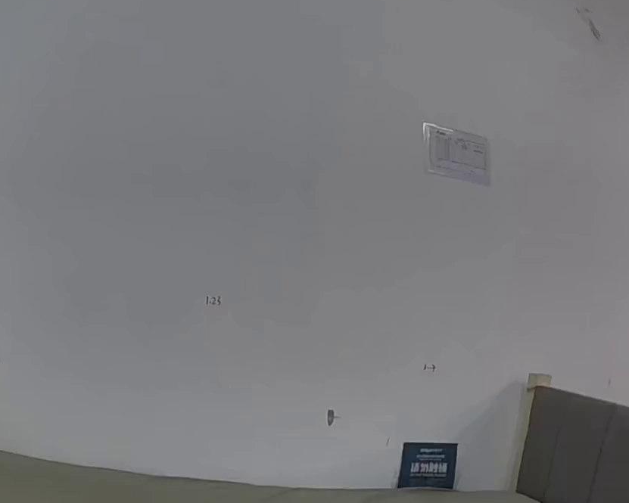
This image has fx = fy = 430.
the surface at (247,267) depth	44.1 inches
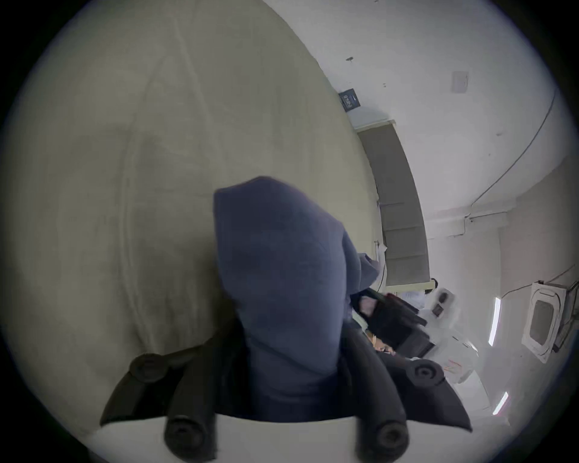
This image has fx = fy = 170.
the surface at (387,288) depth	34.0 inches
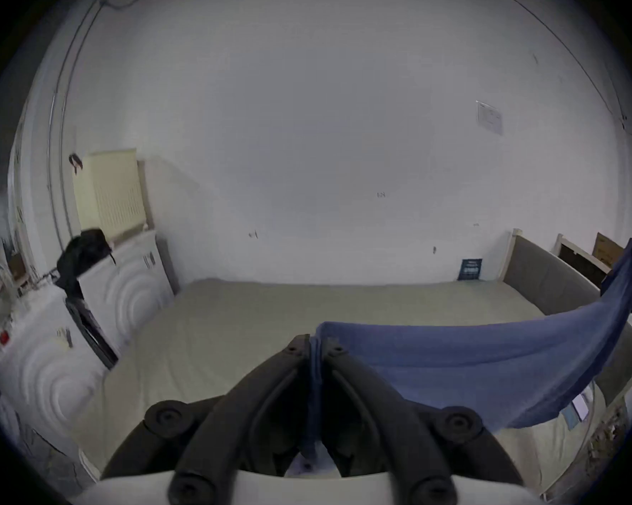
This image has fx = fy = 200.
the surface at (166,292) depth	39.5 inches
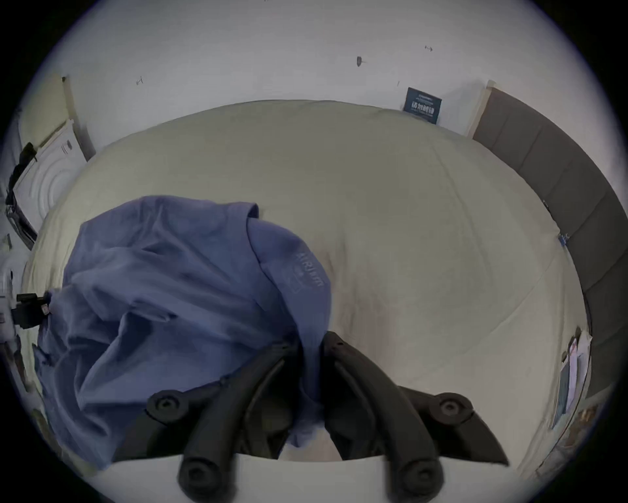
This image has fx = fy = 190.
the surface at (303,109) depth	16.5 inches
